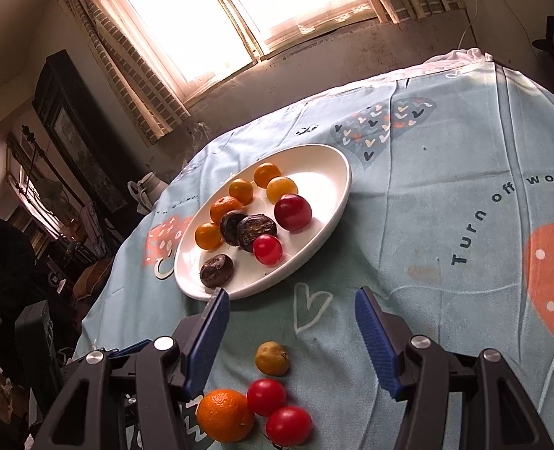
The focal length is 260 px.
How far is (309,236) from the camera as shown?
0.264 metres

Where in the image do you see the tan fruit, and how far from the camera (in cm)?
(272, 358), 17.7 cm

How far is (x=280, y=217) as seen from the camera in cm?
27.3

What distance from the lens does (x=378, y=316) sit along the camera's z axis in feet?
0.290

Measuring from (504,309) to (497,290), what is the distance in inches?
0.61

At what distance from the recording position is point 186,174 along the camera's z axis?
2.295ft

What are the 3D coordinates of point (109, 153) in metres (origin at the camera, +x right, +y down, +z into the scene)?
(-1.107, -0.464, 1.394)

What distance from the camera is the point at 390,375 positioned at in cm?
6.4

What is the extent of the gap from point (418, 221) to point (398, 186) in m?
0.057

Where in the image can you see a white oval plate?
[331, 204]

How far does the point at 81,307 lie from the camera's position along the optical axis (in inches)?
63.37

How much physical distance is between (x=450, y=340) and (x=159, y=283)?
1.280 feet

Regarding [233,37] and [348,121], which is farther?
[233,37]

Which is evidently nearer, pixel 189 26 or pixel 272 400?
pixel 272 400

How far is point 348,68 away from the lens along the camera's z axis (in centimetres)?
91.0

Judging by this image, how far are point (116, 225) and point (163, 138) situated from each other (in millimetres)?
927

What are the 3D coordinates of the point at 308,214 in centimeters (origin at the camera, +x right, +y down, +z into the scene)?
(3.3, -1.1, 26.8)

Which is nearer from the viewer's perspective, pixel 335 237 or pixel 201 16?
pixel 335 237

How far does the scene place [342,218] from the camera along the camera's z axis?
0.258 metres
